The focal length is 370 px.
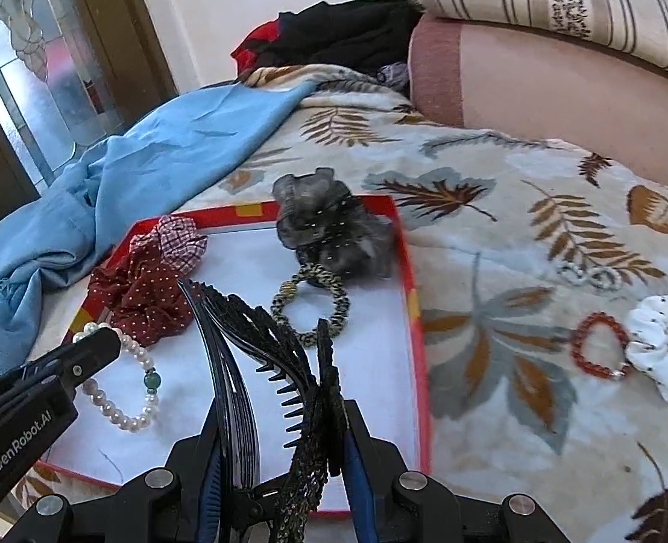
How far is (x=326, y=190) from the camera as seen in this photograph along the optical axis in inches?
11.23

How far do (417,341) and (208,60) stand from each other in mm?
1256

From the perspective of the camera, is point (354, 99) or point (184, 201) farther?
point (354, 99)

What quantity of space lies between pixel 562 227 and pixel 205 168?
1.439ft

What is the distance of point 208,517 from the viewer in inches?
2.52

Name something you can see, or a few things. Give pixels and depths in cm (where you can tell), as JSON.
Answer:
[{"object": "leaf-patterned bedspread", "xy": [529, 257], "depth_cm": 29.6}, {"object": "glossy black toothed hair clip", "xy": [252, 354]}, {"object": "leaf-print blanket", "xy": [498, 271], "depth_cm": 28.6}, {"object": "red bead bracelet", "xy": [598, 346]}]

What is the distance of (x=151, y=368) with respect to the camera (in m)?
0.215

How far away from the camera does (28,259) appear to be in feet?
0.982

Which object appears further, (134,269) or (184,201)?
(184,201)

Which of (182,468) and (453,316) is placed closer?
(182,468)

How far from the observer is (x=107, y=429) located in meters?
0.203

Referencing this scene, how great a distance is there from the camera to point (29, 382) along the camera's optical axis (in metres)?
0.105

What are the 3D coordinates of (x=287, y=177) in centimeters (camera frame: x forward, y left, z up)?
(27.2, 3.4, 7.2)

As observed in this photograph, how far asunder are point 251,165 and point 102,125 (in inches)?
31.59

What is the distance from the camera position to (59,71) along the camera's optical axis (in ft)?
2.394

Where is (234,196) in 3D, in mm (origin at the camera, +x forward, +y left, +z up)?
(413, 113, 88)

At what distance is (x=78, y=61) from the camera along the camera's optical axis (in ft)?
2.524

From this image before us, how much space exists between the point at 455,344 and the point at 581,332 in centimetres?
10.8
